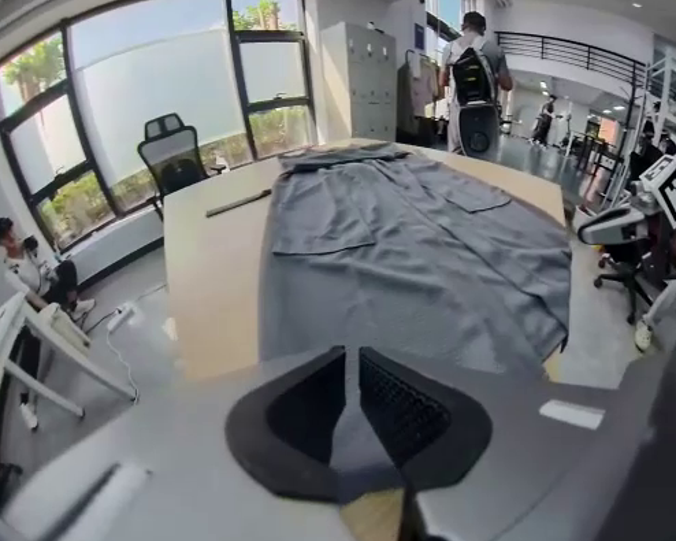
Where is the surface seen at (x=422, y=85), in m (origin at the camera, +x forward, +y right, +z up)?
(2.377, 1.329, 2.925)

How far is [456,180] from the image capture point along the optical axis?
45.5 centimetres

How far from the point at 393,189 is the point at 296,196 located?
0.708ft

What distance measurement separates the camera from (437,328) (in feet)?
0.611

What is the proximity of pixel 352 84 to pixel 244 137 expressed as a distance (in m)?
1.368

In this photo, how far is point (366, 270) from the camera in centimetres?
25.4

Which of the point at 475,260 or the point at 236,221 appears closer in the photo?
the point at 475,260

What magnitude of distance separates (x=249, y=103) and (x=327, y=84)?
927 mm

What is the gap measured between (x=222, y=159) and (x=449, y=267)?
2645 millimetres

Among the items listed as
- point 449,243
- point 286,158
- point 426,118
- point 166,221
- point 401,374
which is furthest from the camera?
point 426,118

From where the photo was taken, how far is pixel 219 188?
0.563 metres

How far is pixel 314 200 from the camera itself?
40.9 cm

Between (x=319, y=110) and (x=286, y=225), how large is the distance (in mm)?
2672

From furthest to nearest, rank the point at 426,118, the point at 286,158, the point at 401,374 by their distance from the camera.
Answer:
the point at 426,118 > the point at 286,158 > the point at 401,374

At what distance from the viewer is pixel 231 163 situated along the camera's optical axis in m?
2.122

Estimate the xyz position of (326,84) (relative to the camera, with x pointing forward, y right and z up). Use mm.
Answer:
(1842, -161, 2146)

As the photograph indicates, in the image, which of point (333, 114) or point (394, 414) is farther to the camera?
point (333, 114)

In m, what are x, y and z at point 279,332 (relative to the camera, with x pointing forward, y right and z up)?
(0.196, -0.056, -0.060)

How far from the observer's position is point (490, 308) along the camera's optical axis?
0.187 metres

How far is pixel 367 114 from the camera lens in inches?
78.49

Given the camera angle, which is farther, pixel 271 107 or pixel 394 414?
pixel 271 107

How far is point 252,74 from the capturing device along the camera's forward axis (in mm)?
1626

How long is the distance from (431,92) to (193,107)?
3.500m
